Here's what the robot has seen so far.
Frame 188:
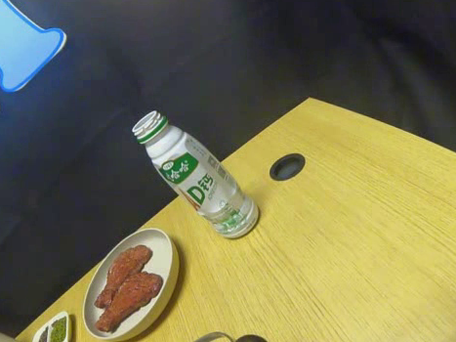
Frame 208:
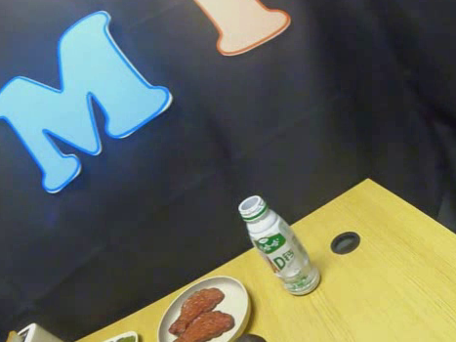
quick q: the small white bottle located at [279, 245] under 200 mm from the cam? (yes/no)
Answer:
no
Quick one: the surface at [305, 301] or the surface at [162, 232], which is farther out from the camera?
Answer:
surface at [162, 232]
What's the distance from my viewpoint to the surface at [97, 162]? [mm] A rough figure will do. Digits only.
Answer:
628
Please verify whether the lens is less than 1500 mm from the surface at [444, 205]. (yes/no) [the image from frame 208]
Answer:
yes
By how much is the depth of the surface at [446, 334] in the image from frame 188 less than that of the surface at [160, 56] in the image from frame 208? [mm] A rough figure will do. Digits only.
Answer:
433
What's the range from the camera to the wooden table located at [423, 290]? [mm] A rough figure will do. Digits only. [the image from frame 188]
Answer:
206
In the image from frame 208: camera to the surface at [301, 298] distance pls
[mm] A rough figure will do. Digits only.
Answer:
461
